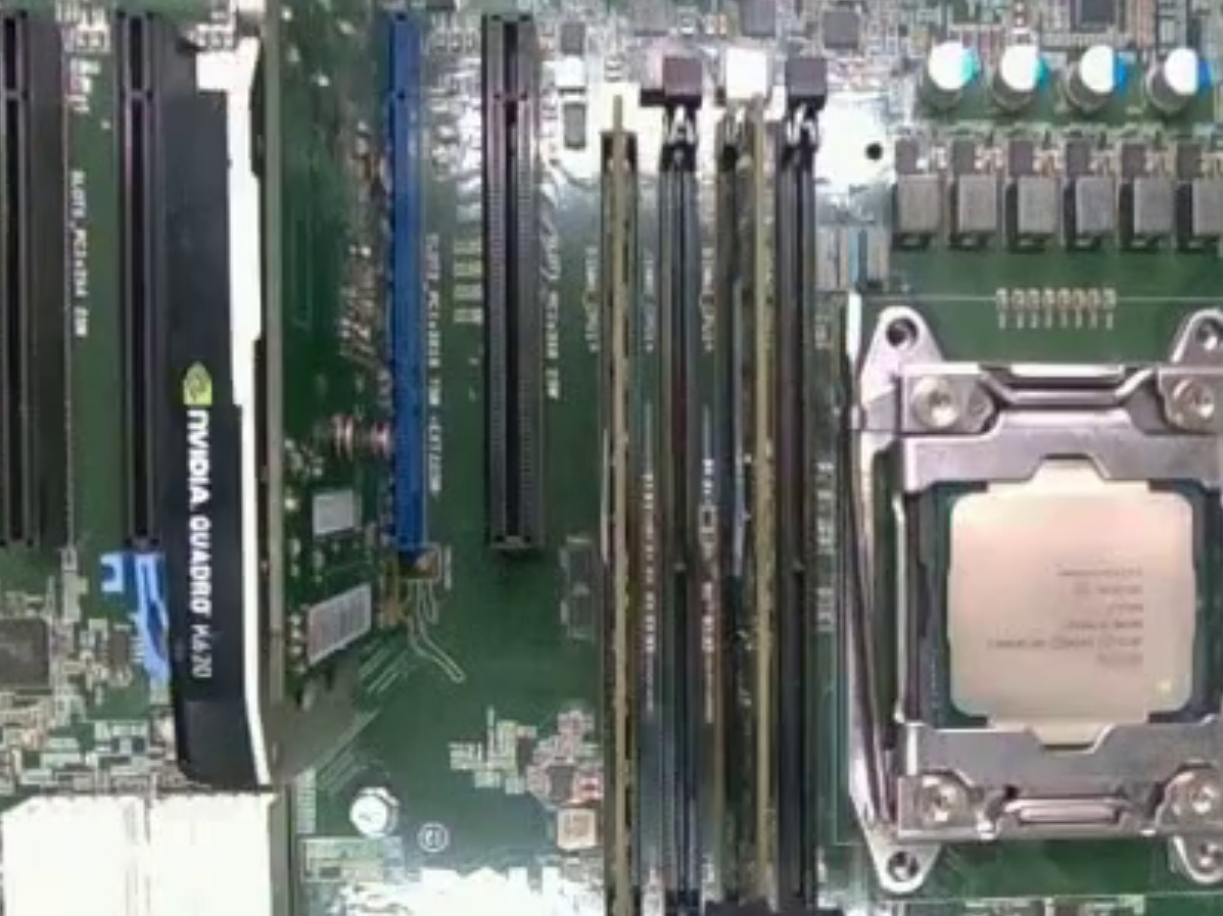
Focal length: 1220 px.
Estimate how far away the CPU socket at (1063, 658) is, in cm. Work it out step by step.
Real size ≈ 8.3 cm
Edge pixels: (1057, 365), (1067, 836)
Size in the image = √((1067 - 1057)² + (836 - 365)²) = 471 px
Distance = focal length × real size / size in the image = 1220 × 8.3 / 471 = 21.5 cm
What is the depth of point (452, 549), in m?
0.212
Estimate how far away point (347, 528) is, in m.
0.169
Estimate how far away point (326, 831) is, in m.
0.212
